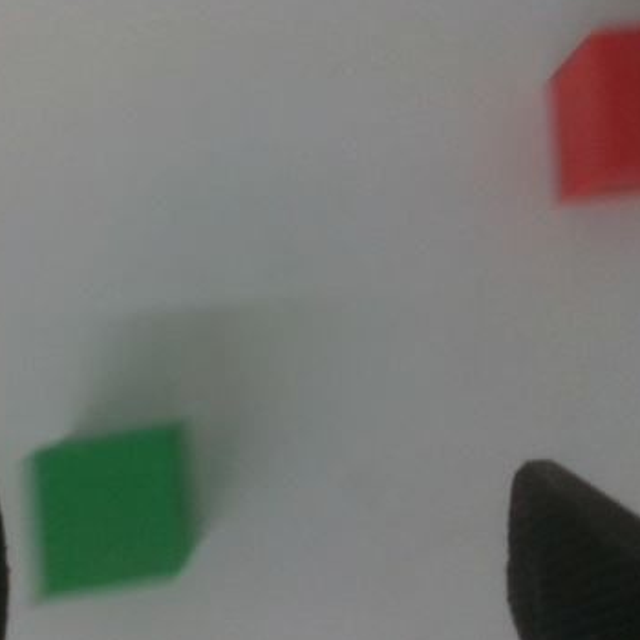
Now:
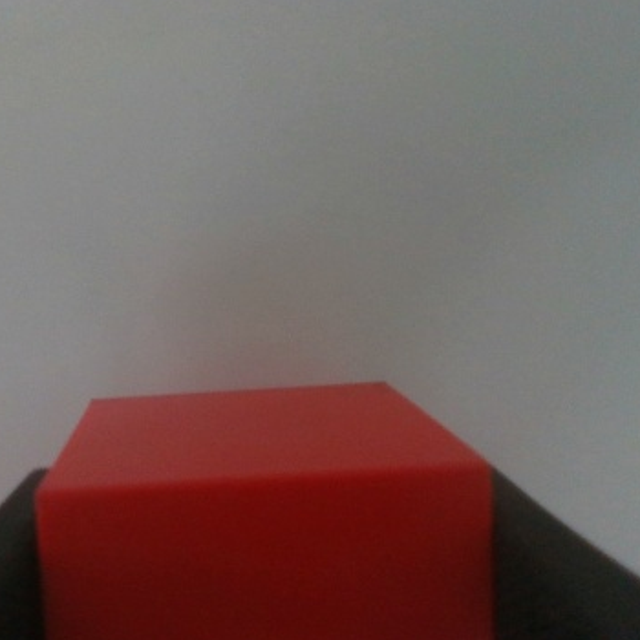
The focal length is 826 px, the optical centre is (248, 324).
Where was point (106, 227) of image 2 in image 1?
[547, 41]
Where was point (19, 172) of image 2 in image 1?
[504, 19]
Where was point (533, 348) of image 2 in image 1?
out of view
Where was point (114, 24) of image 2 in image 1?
out of view
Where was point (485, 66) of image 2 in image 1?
out of view
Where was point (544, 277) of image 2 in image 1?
out of view
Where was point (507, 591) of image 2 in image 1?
on the gripper
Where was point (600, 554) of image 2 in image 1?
on the gripper
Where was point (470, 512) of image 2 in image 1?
on the gripper
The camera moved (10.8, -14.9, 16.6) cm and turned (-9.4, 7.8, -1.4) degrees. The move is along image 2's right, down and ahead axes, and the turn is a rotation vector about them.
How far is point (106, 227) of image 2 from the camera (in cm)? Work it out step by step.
In image 1: (547, 41)
Lens distortion: small
Without the rotation = (547, 41) rotated by (9.4, -7.8, 1.4) degrees = (450, -99)
Disparity in x = 450 - 106 = 344 px
Pixels from centre = 450 - 248 = 202 px
Depth = (focal length * move right - pixels from centre * move ahead) / disparity = (826 * 10.8 - 202 * 16.6) / 344 = (8920.8 - 3353.2) / 344 = 5567.6 / 344 = 16.2 cm
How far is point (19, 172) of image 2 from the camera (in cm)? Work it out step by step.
In image 1: (504, 19)
Lens distortion: small
Without the rotation = (504, 19) rotated by (9.4, -7.8, 1.4) degrees = (409, -127)
Disparity in x = 409 - 19 = 390 px
Pixels from centre = 409 - 248 = 161 px
Depth = (focal length * move right - pixels from centre * move ahead) / disparity = (826 * 10.8 - 161 * 16.6) / 390 = (8920.8 - 2672.6) / 390 = 6248.2 / 390 = 16.0 cm
